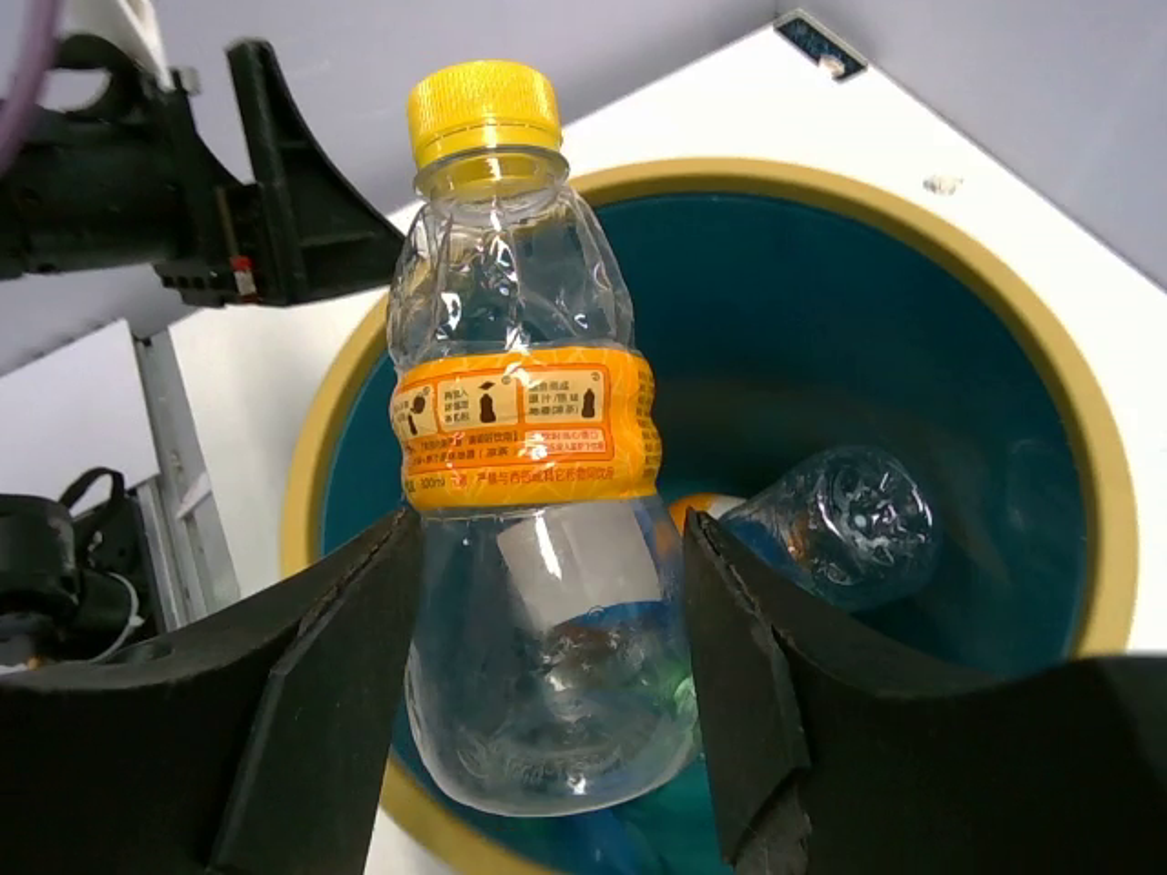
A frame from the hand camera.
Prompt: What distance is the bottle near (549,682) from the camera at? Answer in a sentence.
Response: That's 5 inches.

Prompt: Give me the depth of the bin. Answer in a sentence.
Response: The depth is 11 inches.

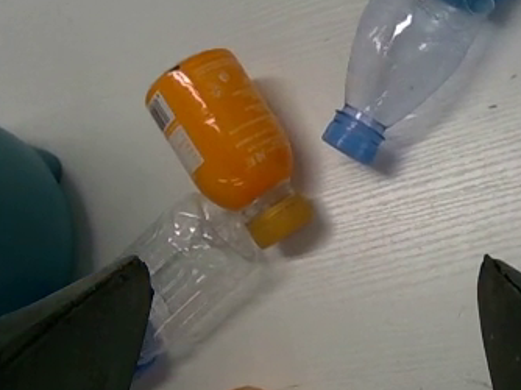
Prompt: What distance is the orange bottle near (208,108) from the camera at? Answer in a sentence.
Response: That's 14 inches.

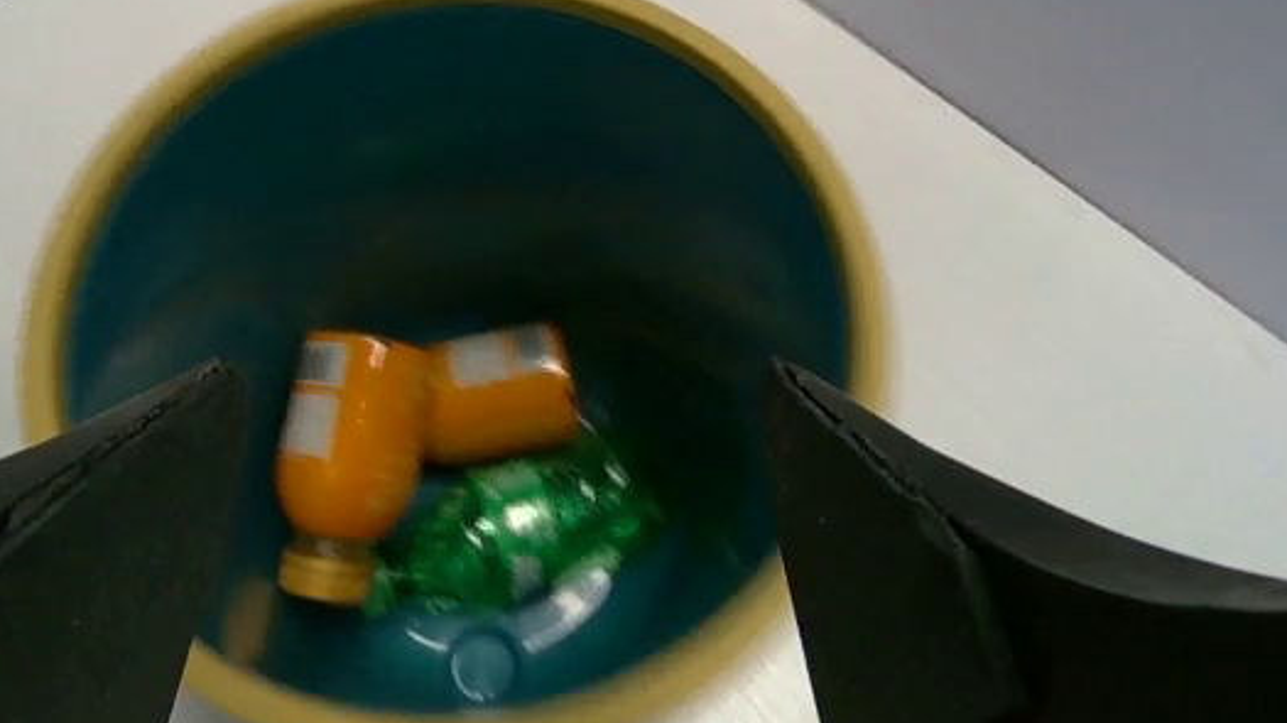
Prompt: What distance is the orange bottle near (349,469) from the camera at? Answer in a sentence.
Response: That's 16 inches.

